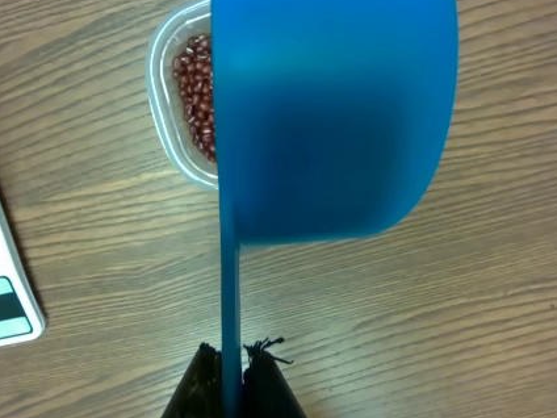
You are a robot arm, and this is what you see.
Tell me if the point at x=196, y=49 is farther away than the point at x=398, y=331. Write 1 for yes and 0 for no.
0
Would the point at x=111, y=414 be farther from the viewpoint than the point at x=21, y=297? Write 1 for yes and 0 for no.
1
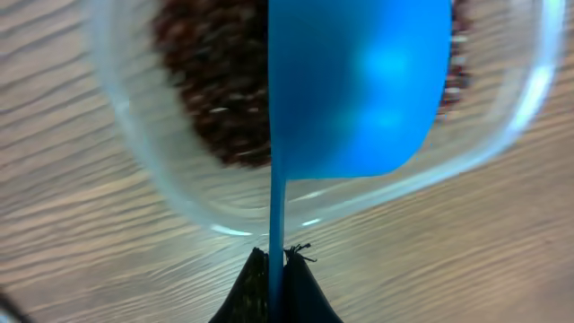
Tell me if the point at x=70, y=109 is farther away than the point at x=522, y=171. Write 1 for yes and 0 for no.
0
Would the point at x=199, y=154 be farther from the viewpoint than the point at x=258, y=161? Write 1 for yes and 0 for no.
1
